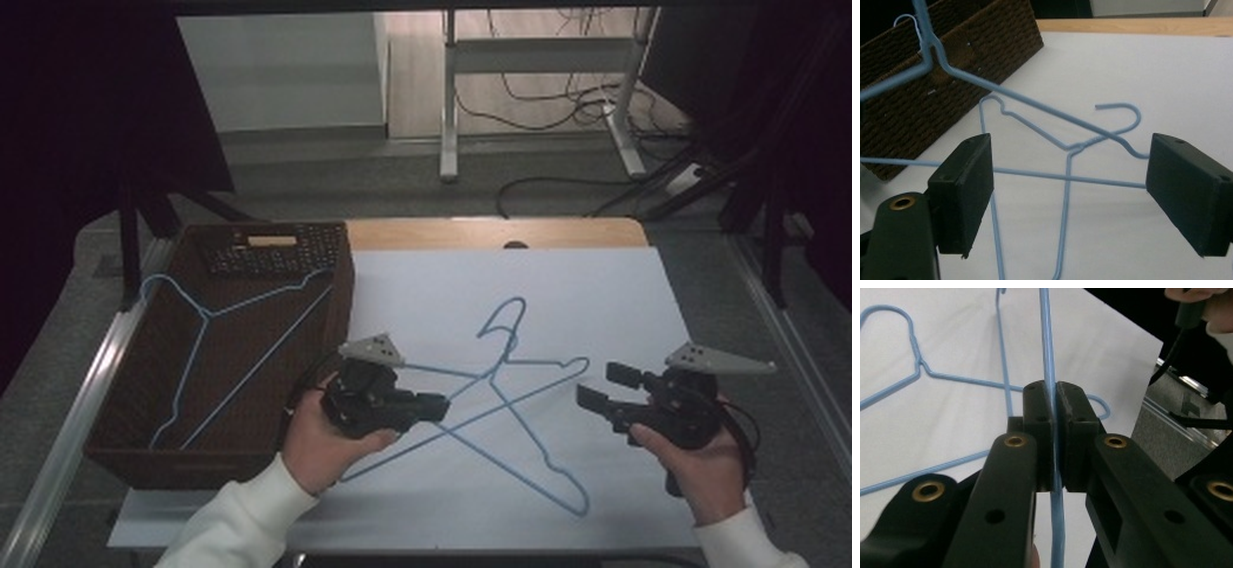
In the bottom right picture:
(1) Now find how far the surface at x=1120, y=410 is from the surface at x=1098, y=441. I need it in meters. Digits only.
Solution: 0.273
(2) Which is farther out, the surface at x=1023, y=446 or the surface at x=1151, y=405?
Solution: surface at x=1151, y=405
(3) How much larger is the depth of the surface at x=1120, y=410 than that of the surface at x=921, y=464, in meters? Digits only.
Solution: 0.123
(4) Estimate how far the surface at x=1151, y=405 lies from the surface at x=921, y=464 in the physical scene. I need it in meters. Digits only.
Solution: 1.289
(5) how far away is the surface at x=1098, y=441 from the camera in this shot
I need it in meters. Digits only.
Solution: 0.082
